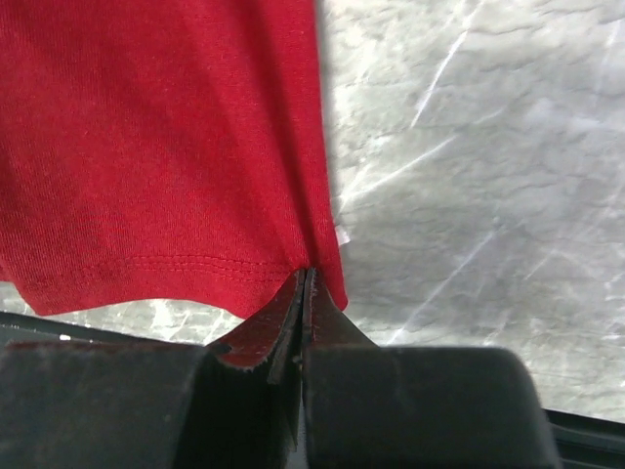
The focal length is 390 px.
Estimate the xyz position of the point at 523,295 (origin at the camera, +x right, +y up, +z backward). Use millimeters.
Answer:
(82, -25, -154)

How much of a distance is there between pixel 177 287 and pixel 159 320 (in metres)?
0.027

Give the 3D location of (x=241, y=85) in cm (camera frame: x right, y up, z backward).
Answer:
(-2.5, 4.7, -12.3)

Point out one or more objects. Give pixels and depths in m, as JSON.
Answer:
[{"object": "red t-shirt", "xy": [156, 137], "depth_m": 0.137}]

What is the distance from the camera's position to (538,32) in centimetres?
11.3

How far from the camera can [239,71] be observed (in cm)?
12.1

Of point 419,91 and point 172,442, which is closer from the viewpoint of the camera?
point 172,442

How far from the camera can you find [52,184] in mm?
149

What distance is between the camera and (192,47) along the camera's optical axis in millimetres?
122

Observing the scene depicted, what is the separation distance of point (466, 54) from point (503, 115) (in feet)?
0.077

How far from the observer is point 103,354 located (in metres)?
0.034

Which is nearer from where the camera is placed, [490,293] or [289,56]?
[289,56]

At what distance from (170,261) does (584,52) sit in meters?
0.162

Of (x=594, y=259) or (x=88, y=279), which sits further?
(x=88, y=279)

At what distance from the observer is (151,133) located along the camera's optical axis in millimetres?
137

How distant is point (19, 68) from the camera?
0.425 ft

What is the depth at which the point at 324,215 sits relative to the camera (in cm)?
14.3

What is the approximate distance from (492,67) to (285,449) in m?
0.120
